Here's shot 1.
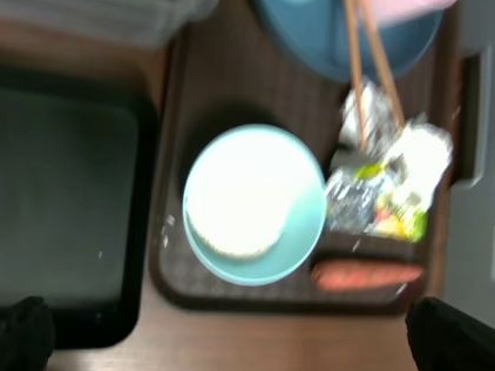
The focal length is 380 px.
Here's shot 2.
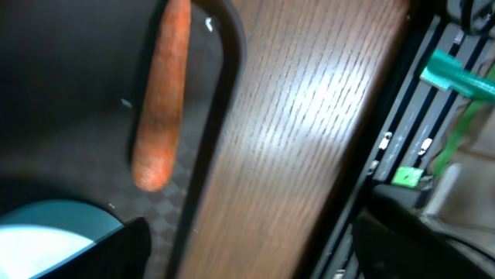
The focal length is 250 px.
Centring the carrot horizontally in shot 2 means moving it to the right.
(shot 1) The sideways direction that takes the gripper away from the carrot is left.
